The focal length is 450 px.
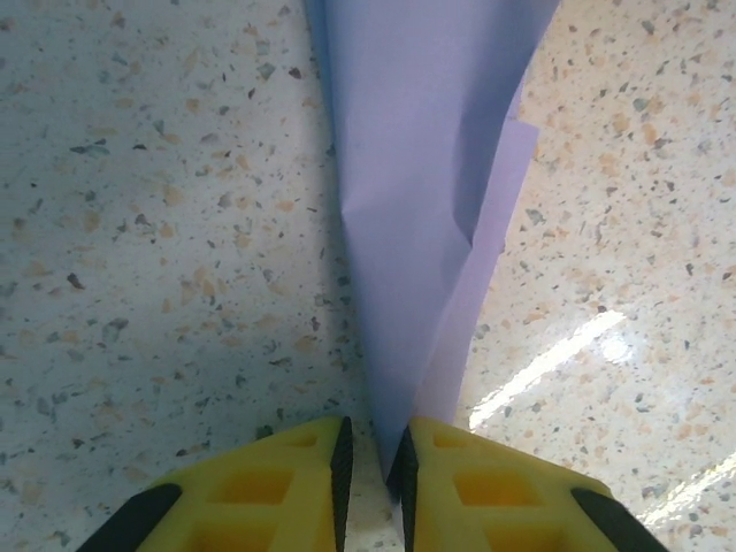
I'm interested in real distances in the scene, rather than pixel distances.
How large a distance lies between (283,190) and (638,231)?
0.252 ft

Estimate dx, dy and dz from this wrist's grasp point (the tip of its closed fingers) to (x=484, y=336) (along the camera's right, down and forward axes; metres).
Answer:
(0.024, -0.021, 0.003)

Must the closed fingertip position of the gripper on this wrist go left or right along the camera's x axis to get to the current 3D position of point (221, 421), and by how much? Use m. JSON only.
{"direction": "left", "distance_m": 0.032}

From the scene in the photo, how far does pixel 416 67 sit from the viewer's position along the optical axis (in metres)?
0.09

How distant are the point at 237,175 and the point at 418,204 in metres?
0.04

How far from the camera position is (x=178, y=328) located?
90 millimetres

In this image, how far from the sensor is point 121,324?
0.292ft

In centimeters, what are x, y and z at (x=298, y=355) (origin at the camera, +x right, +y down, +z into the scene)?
(-1.4, 1.7, 9.2)

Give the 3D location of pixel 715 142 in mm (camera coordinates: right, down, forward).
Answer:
(76, -29, 97)

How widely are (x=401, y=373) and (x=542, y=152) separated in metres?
0.06

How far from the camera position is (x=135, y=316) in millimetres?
89

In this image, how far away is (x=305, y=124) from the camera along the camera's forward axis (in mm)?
89

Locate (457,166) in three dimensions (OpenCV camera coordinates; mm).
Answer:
(18, -23, 93)

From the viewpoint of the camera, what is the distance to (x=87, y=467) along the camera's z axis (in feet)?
0.30

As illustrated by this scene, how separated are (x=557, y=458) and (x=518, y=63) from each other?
85 mm

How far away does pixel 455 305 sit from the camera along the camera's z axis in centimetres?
9.5

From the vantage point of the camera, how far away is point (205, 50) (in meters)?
0.09

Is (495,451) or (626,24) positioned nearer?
(495,451)

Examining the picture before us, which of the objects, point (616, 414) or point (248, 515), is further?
point (616, 414)

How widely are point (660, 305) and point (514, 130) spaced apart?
0.167ft

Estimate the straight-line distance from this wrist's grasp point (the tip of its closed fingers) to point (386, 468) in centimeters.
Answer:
0.7

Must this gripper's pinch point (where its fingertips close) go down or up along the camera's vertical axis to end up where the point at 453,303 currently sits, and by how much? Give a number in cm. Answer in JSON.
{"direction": "up", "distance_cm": 2.8}

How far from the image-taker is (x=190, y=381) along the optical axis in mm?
91

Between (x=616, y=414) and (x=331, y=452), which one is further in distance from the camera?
(x=616, y=414)

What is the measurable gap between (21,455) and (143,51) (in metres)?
0.08
